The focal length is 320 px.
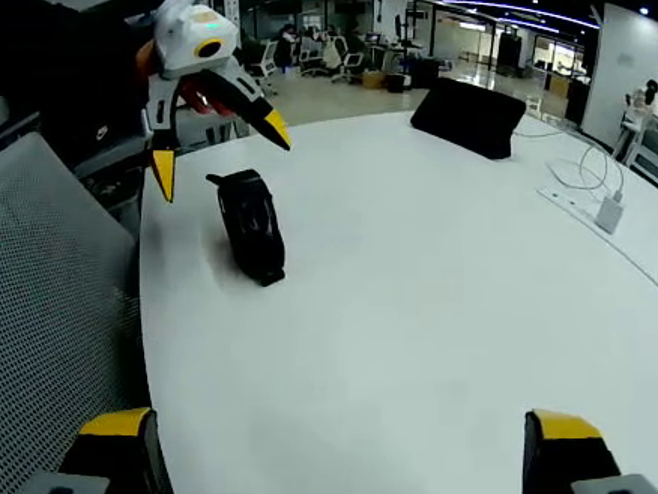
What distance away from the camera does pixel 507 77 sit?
4.63 meters

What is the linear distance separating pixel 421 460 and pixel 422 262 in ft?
0.64

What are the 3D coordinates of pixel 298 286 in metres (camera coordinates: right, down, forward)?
(-0.028, 0.036, 0.291)

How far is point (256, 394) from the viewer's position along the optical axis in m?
0.21

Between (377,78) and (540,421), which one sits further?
(377,78)

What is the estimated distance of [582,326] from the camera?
0.23 m

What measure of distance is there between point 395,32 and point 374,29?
15.01 inches

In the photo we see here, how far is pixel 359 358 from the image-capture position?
22.9cm

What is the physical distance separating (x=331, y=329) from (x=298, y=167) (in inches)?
12.37

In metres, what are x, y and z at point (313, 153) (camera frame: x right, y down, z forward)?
(-0.027, -0.162, 0.538)

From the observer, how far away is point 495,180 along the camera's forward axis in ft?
1.53

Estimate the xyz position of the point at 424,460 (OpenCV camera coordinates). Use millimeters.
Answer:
(61, 135, 163)

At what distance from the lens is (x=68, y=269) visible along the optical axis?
0.22 metres

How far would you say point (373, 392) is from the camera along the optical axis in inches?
8.11

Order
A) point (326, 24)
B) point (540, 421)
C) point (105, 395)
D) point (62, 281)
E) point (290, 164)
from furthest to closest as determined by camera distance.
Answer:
point (326, 24), point (290, 164), point (62, 281), point (105, 395), point (540, 421)

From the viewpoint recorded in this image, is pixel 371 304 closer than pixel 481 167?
Yes

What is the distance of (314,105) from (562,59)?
4678mm

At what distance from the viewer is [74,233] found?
25.2 centimetres

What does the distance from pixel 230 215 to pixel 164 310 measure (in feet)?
0.36

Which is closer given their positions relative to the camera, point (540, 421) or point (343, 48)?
point (540, 421)

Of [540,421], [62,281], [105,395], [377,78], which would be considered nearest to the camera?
[540,421]

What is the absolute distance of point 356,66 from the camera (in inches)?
180.17

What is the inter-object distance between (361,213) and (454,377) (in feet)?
0.75
